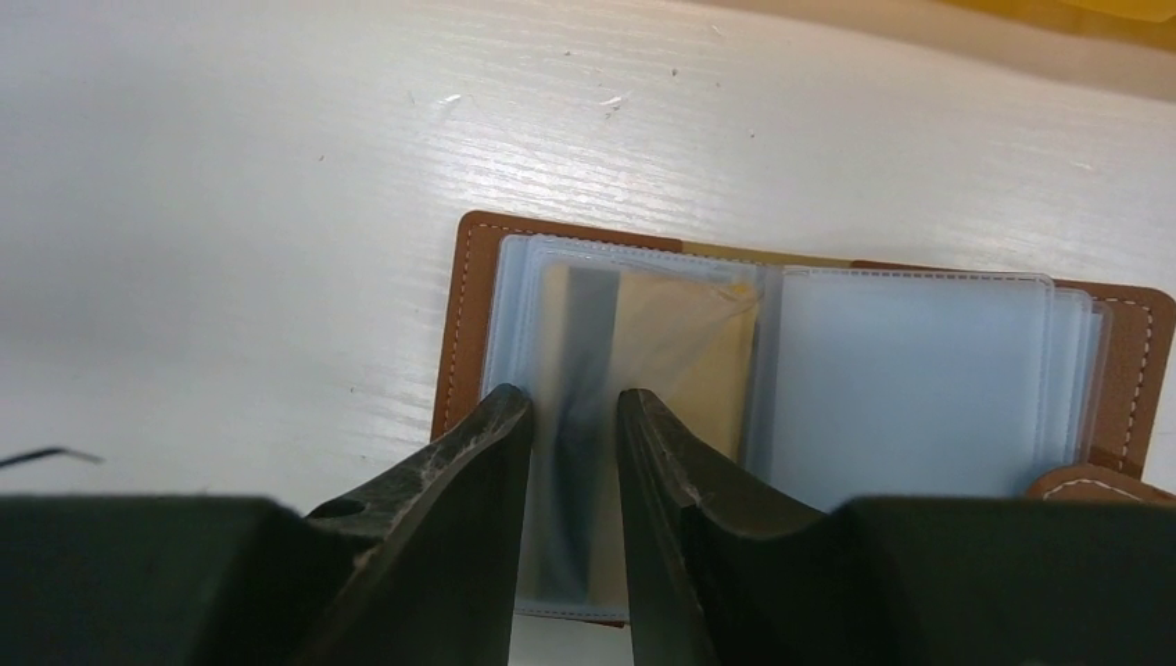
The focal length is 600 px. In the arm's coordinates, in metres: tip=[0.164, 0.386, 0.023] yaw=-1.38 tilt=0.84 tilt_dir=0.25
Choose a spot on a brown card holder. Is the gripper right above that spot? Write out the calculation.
Brown card holder: pixel (1140, 305)
Going straight down, the gripper lands at: (575, 399)
Error right in the picture ≈ 0.143 m
Error up in the picture ≈ 0.025 m
Picture right, in the arm's axes = (cos(yaw), sin(yaw)) = (cos(-1.38), sin(-1.38)) = (0.190, -0.982)
Picture up, in the arm's axes = (-sin(yaw), cos(yaw)) = (0.982, 0.190)
Move = error right × picture right + error up × picture up = 0.143 × (0.190, -0.982) + 0.025 × (0.982, 0.190) = (0.052, -0.136) m
Goal = tip + move = (0.164, 0.386) + (0.052, -0.136) = (0.216, 0.250) m
Distance to move = √(0.052² + (-0.136)²) = 0.146 m
Lined up (within 0.02 m)? 0.146 ≥ 0.02, so no
